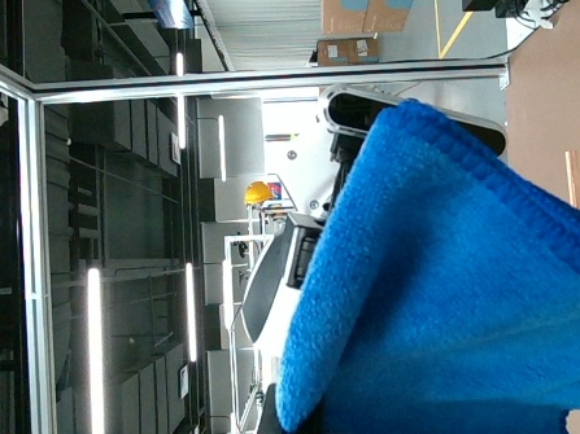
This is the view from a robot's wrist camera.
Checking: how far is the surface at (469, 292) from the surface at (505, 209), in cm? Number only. 2.7
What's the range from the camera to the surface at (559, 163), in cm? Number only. 88.1
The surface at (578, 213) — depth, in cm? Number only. 14.1
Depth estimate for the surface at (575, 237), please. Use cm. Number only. 13.2
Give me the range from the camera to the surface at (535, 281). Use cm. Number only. 13.7
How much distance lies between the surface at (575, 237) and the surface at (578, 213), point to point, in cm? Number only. 1.3
